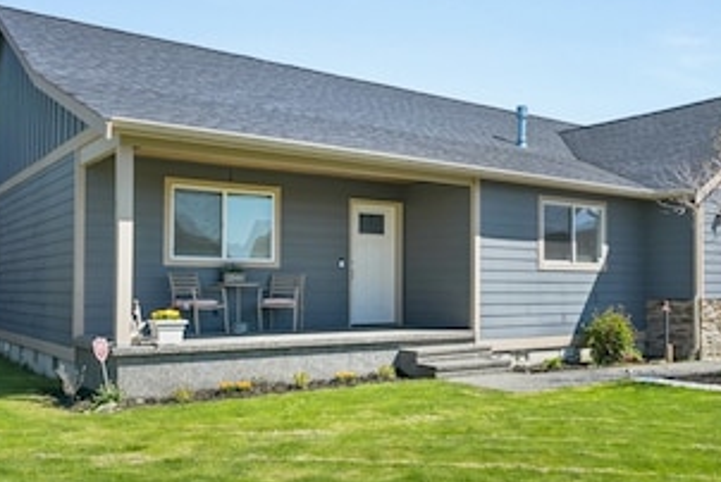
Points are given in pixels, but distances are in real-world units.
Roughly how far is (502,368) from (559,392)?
2.27 metres

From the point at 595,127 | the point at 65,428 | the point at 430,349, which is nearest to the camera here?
the point at 65,428

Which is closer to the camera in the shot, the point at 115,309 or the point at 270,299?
the point at 115,309

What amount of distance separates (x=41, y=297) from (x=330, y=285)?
4044 mm

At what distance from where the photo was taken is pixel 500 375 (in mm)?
11330

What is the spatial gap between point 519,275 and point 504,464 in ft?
22.4

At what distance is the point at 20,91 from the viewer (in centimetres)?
1433

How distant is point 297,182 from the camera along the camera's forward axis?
12.8 metres

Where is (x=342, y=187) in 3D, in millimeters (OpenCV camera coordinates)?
(-241, -865, 13243)

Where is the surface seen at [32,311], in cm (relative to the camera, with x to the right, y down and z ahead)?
(-474, 102, 1315)

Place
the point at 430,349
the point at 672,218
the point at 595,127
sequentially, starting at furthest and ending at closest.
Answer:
the point at 595,127, the point at 672,218, the point at 430,349

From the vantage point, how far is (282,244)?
1263cm

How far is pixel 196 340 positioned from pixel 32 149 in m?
4.95

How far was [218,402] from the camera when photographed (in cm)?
945

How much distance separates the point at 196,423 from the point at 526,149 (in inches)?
379

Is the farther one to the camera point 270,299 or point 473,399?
point 270,299

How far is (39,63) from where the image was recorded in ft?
41.0

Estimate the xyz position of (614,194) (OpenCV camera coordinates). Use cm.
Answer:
(447, -82, 1382)

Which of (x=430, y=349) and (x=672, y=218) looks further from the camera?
(x=672, y=218)

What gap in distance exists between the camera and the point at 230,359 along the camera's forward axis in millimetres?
10226

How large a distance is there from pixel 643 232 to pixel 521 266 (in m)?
3.21

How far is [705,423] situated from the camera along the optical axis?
749cm

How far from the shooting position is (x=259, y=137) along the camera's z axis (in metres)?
10.1
